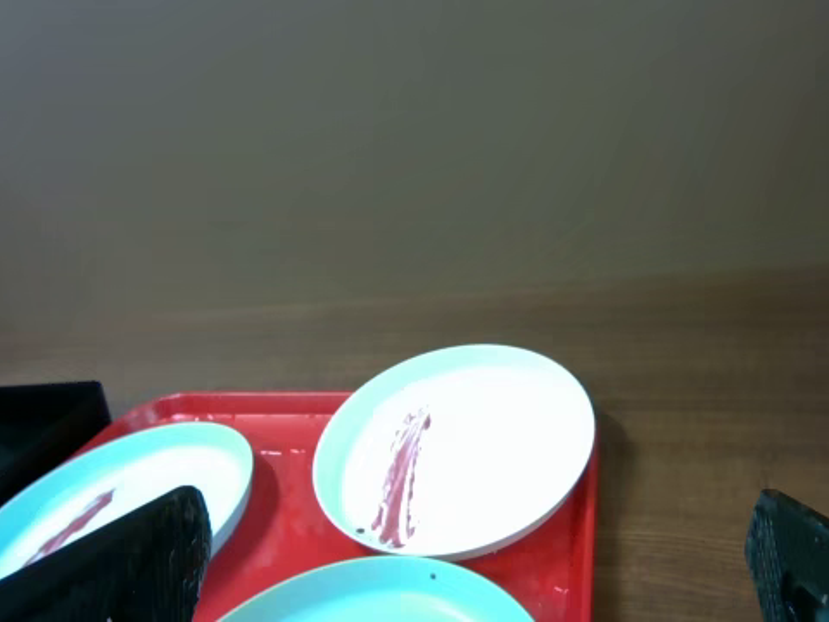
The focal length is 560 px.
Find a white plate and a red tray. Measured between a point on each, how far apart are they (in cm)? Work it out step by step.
White plate: pixel (455, 450), depth ≈ 37.8 cm
Red tray: pixel (285, 541), depth ≈ 34.2 cm
Difference across the image ≈ 11.3 cm
Depth difference = 37.8 − 34.2 = 3.6 cm
Distance = √(difference across the image² + depth difference²) = √(11.3² + 3.6²) = 11.9 cm
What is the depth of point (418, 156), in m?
0.593
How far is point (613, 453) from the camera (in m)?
0.368
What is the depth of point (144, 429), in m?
0.483
